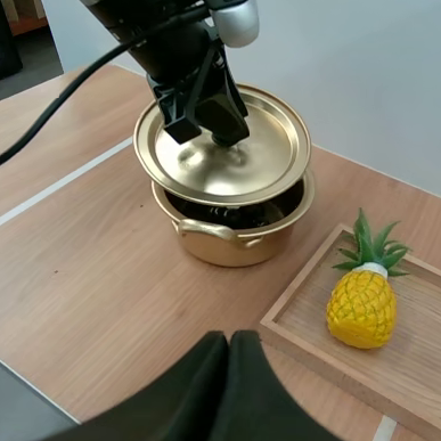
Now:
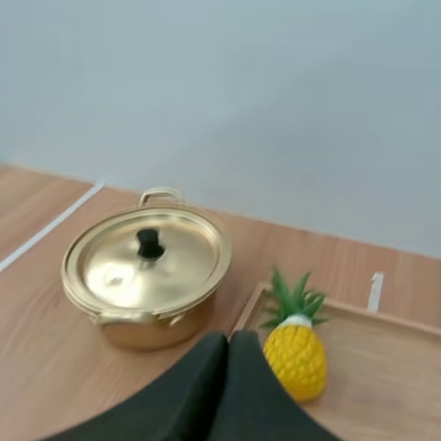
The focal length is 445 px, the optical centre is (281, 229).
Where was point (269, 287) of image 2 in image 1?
[350, 229]
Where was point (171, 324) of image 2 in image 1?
[247, 244]
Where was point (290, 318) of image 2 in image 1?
[367, 264]
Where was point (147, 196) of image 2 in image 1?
hidden
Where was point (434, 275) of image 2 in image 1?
out of view
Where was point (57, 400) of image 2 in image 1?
[132, 293]
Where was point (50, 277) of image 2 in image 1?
[140, 177]
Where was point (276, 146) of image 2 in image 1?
[385, 84]
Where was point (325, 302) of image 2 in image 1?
[405, 256]
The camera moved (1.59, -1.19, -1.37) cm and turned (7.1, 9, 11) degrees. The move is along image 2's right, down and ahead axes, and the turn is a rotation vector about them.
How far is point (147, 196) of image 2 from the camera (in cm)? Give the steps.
Match in image 1: hidden, so can't triangulate
Estimated depth ≈ 52.9 cm
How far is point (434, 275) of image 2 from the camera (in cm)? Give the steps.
Match in image 1: out of view, so can't triangulate
Estimated depth ≈ 56.5 cm
